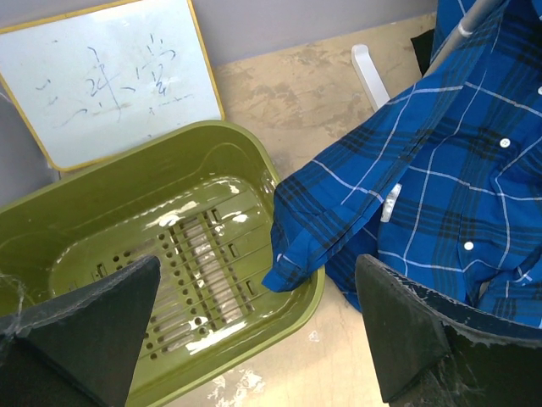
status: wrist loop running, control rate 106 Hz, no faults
Prompt: Please determine how far apart the green bin located at x=297, y=285 and point x=418, y=275 are.
Response: 0.180 m.

Prompt: I want to know how far the green bin located at x=297, y=285 is from the camera.
Response: 0.392 m.

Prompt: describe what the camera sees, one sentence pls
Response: Two dark gripper fingers are over an olive green plastic basket with a slotted base, with a blue plaid shirt on the right and a small whiteboard with marker scribbles at the top left.

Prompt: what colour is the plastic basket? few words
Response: Olive green

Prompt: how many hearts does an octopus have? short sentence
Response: An octopus has three hearts.

Prompt: Are the camera and point x=423, y=314 more than 0.037 m apart?
Response: Yes.

Prompt: What distance separates point x=506, y=87 from the camera?
Response: 0.391 m.

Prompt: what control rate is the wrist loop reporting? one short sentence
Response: The wrist loop is reporting a control rate of 106 Hz.

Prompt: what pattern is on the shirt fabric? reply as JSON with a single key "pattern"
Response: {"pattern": "plaid"}

